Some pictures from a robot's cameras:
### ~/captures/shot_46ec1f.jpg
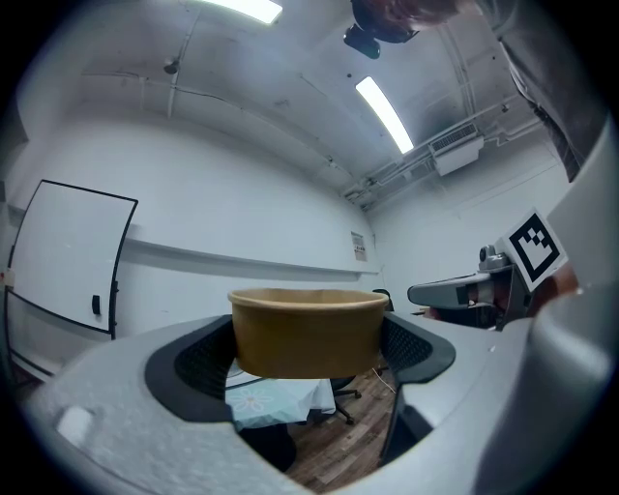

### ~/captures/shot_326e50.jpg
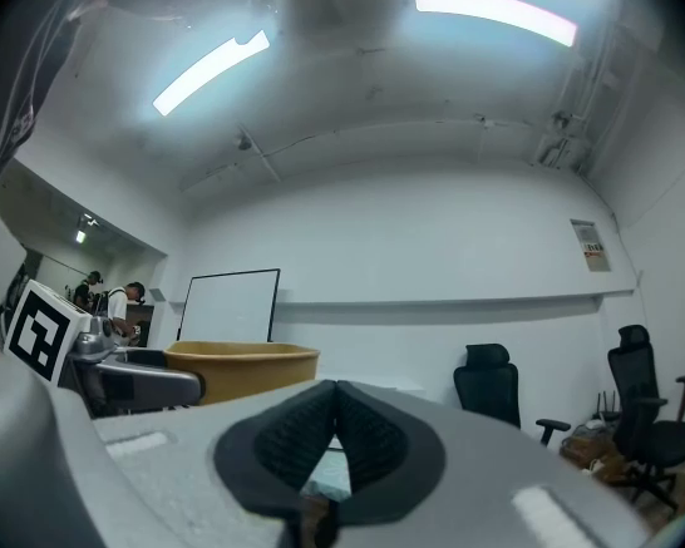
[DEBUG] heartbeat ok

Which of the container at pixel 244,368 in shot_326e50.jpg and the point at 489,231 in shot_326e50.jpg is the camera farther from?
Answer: Of the container at pixel 244,368 in shot_326e50.jpg and the point at 489,231 in shot_326e50.jpg, the more distant from the viewpoint is the point at 489,231 in shot_326e50.jpg.
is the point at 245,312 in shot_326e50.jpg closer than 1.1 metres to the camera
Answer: no
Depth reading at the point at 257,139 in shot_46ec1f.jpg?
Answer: The point at 257,139 in shot_46ec1f.jpg has a depth from the camera of 1.71 metres.
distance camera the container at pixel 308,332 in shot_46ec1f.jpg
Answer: The z-distance from the camera to the container at pixel 308,332 in shot_46ec1f.jpg is 0.06 metres.
